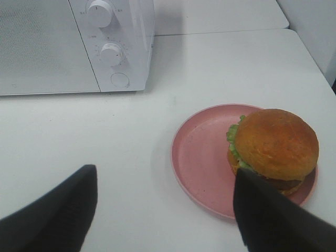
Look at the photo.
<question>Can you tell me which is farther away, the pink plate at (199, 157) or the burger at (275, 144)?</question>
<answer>The pink plate is the farther one.</answer>
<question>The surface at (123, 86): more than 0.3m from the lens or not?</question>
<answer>Yes.</answer>
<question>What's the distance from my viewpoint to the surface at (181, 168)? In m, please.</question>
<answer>The camera is 0.408m from the surface at (181, 168).</answer>
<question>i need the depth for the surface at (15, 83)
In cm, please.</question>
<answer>Close to 51.4cm.</answer>
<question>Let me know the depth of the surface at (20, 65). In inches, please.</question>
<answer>Depth: 19.1in.</answer>
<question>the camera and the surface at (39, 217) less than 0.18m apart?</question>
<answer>Yes.</answer>
